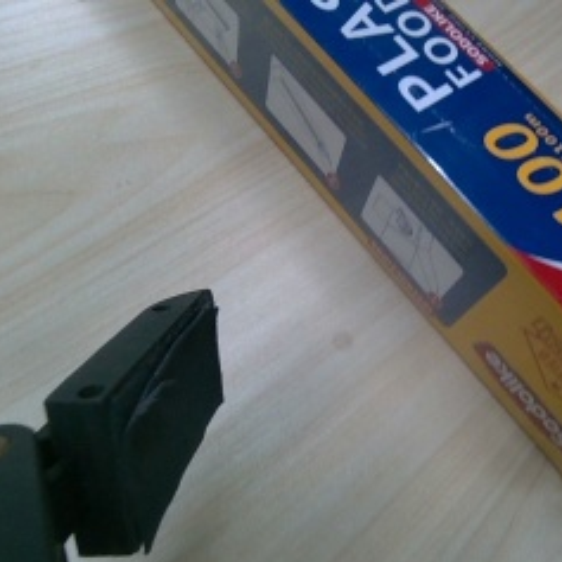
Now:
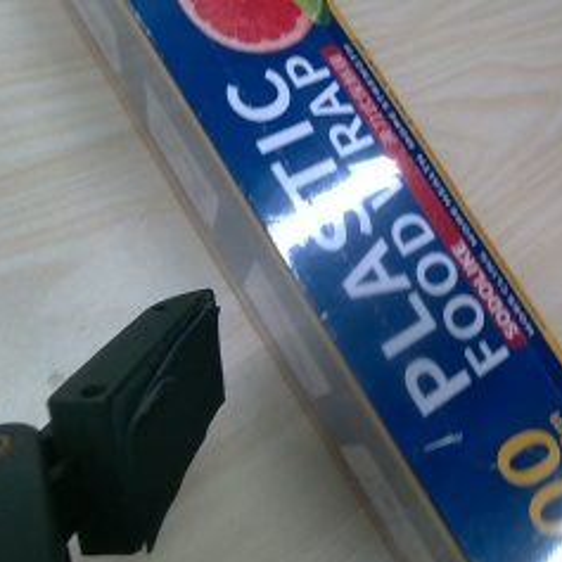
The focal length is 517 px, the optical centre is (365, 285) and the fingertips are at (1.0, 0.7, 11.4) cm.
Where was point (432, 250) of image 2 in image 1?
[408, 9]
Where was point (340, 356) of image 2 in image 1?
[341, 72]
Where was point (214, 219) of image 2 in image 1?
[236, 49]
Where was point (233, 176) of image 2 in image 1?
out of view
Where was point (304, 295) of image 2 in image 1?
[311, 37]
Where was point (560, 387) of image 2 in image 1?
[531, 99]
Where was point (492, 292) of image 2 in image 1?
[461, 36]
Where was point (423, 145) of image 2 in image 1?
out of view
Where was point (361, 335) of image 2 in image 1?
[359, 61]
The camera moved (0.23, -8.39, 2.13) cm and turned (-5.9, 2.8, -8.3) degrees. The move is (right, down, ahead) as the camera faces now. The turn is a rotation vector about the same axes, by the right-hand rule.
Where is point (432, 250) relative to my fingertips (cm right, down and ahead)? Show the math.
Match in image 1: (408, 9)
Lens distortion: small
Corrected for the turn = (408, 9) rotated by (5.9, -2.8, 8.3) degrees = (430, -54)
Disparity in y = -54 − 250 = -304 px
Pixels from centre = -54 − 285 = -339 px
Depth = (focal length × move down − pixels from centre × move ahead) ÷ disparity = (517 × (-8.39) − (-339) × 2.13) ÷ (-304) = (-4337.63 − (-722.07)) ÷ (-304) = -3615.56 ÷ (-304) = 11.9 cm
Right of the camera = (x − centre x) × depth ÷ focal length = (432 − 365) × 11.9 ÷ 517 = 1.5 cm
Down from the camera = (y − centre y) × depth ÷ focal length = (250 − 285) × 11.9 ÷ 517 = -0.8 cm
From the fingertips = (right, down, depth) − fingertips = (1.5, -0.8, 11.9) − (1.0, 0.7, 11.4) = (0.5, -1.5, 0.5) cm
Between the fingers? maybe
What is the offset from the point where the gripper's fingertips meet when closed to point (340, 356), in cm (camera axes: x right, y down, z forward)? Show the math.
Match in image 1: (341, 72)
Lens distortion: small
Corrected for the turn = (341, 72) rotated by (5.9, -2.8, 8.3) degrees = (350, 3)
Disparity in y = 3 − 356 = -353 px
Pixels from centre = 3 − 285 = -282 px
Depth = (focal length × move down − pixels from centre × move ahead) ÷ disparity = (517 × (-8.39) − (-282) × 2.13) ÷ (-353) = (-4337.63 − (-600.66)) ÷ (-353) = -3736.97 ÷ (-353) = 10.6 cm
Right of the camera = (x − centre x) × depth ÷ focal length = (340 − 365) × 10.6 ÷ 517 = -0.5 cm
Down from the camera = (y − centre y) × depth ÷ focal length = (356 − 285) × 10.6 ÷ 517 = 1.5 cm
From the fingertips = (right, down, depth) − fingertips = (-0.5, 1.5, 10.6) − (1.0, 0.7, 11.4) = (-1.5, 0.8, -0.8) cm
Between the fingers? yes
